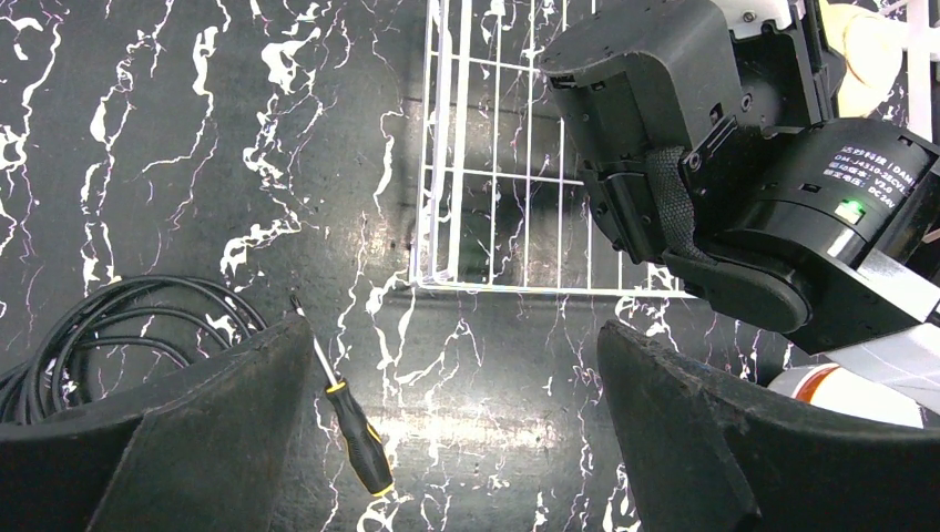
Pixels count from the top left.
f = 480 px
distance from fingertips to the screwdriver at pixel [364, 442]?
A: 22.7 centimetres
B: 42.7 centimetres
A
